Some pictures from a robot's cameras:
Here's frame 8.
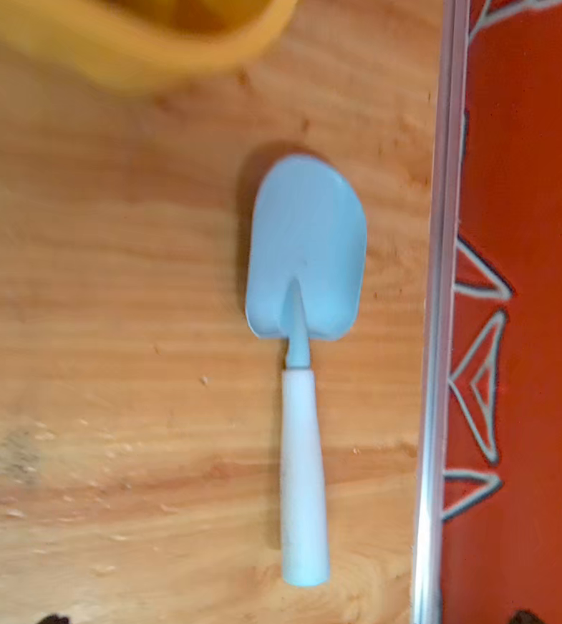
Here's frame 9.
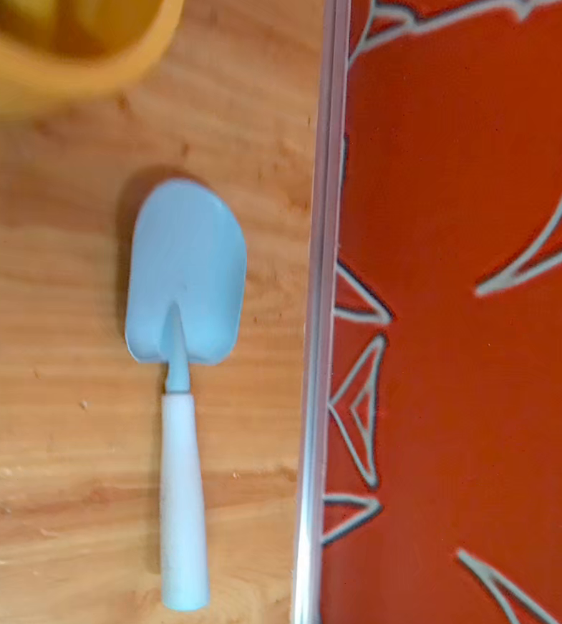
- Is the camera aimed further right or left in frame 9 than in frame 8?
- right
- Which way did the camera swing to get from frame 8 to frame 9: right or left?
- right
